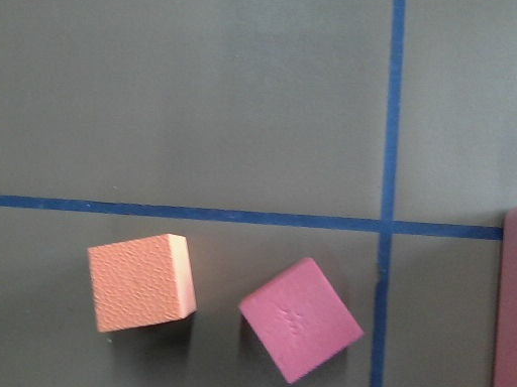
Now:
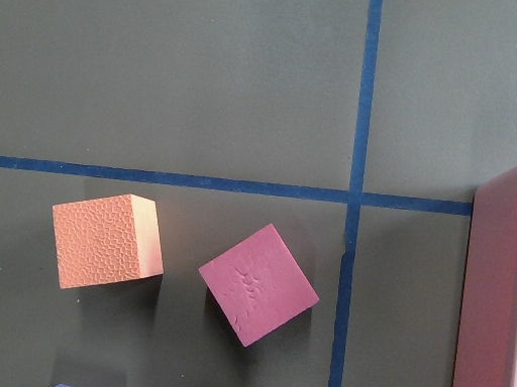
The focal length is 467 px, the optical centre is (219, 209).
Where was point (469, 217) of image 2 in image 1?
[499, 241]
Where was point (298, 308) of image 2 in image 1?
[342, 343]
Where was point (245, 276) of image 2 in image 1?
[288, 312]
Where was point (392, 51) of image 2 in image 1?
[415, 81]
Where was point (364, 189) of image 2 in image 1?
[394, 218]
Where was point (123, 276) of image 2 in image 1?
[163, 317]
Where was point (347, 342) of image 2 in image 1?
[386, 372]
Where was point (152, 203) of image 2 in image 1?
[184, 239]
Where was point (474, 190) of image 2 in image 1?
[503, 215]
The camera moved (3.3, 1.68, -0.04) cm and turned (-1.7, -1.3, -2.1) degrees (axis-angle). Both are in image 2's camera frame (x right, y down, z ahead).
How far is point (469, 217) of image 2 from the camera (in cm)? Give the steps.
Match in image 1: (499, 241)
Lens distortion: small
Corrected for the turn = (499, 241) rotated by (1.7, 1.3, 2.1) degrees = (512, 238)
Shift in x = 512 - 469 = 43 px
Pixels from centre = 512 - 219 = 293 px
Depth = (focal length * move right - pixels from centre * move ahead) / shift = (467 * 3.3 - 293 * (-0.04)) / 43 = (1541.1 - (-11.72)) / 43 = 1552.82 / 43 = 36.1 cm
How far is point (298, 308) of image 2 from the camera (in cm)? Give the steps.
Match in image 1: (342, 343)
Lens distortion: small
Corrected for the turn = (342, 343) rotated by (1.7, 1.3, 2.1) degrees = (348, 333)
Shift in x = 348 - 298 = 50 px
Pixels from centre = 348 - 219 = 129 px
Depth = (focal length * move right - pixels from centre * move ahead) / shift = (467 * 3.3 - 129 * (-0.04)) / 50 = (1541.1 - (-5.16)) / 50 = 1546.26 / 50 = 30.9 cm
